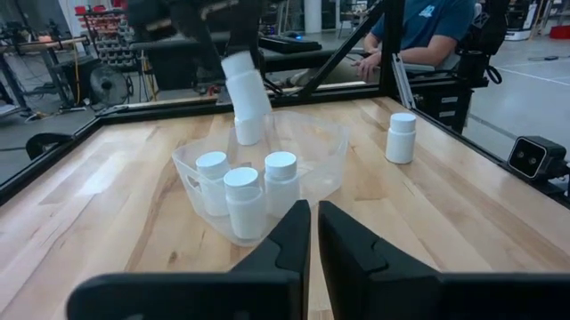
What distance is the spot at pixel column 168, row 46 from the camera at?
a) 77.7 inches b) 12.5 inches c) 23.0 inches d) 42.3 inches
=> d
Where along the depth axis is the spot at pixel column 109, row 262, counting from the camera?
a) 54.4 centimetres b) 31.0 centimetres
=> b
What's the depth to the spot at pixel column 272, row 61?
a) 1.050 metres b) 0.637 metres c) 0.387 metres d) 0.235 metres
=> a
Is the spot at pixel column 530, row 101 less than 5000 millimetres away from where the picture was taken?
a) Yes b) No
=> a
